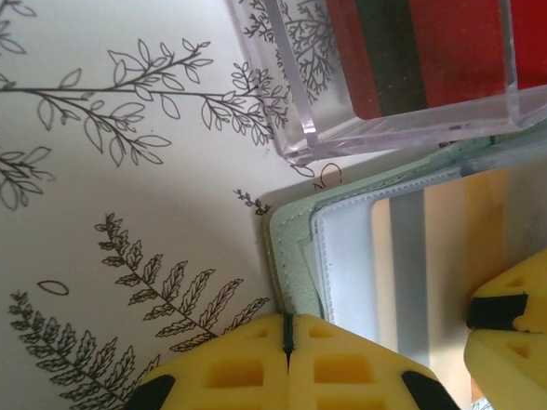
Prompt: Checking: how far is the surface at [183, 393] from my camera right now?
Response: About 0.061 m.

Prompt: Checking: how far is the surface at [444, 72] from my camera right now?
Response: About 0.075 m.

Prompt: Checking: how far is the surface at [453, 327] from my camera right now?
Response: About 0.123 m.

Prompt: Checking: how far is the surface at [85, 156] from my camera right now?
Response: About 0.067 m.

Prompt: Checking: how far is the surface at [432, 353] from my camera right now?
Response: About 0.121 m.

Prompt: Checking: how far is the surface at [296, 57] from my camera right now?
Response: About 0.088 m.

